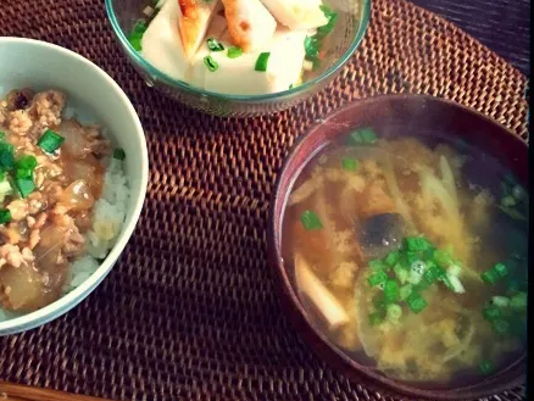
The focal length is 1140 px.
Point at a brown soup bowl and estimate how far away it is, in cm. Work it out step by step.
Location: (390, 127)
Endpoints: (380, 390), (400, 95)
Apparent size = √((400 - 380)² + (390 - 95)²) = 296 px
True size ≈ 11.4 cm
Depth = focal length · true size / apparent size = 1140 · 11.4 / 296 = 43.9 cm
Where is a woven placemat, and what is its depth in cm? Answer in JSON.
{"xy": [188, 291], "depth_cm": 43.7}
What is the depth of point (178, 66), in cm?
46.9
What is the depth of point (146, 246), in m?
0.448
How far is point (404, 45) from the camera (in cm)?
51.2
